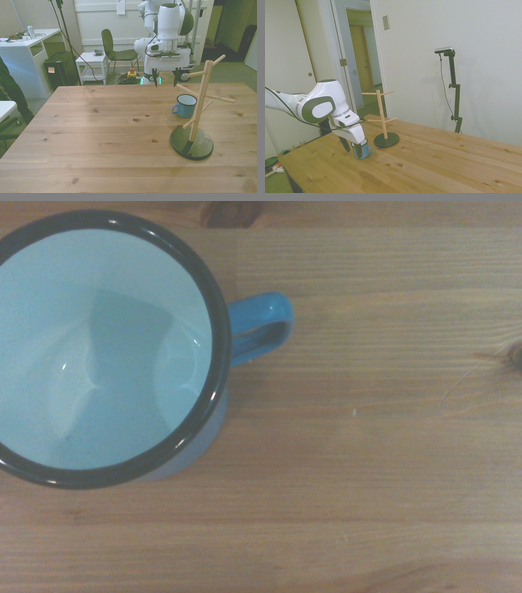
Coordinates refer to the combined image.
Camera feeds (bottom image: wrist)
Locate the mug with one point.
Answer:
[91,353]

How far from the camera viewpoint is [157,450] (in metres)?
0.162

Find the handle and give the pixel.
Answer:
(260, 328)

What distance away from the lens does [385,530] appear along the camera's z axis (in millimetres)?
236

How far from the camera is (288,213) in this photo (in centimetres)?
26.4

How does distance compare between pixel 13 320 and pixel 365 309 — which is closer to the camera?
pixel 13 320

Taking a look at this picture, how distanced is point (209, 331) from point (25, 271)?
66 mm

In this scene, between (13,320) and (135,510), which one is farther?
(135,510)

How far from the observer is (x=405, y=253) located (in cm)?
26.0

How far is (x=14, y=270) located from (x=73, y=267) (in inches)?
0.74

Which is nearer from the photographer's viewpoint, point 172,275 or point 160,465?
point 160,465

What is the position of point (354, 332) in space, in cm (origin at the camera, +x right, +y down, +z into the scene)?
(4.3, -3.0, 25.2)

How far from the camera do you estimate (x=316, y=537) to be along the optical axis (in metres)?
0.235

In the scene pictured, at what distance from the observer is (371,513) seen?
0.237m

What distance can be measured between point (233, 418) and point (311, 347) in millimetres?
48

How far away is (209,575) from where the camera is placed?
9.15 inches

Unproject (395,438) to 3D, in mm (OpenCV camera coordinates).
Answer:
(60, 19, 243)

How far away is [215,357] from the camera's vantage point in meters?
0.168

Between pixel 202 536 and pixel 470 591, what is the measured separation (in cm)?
11.6
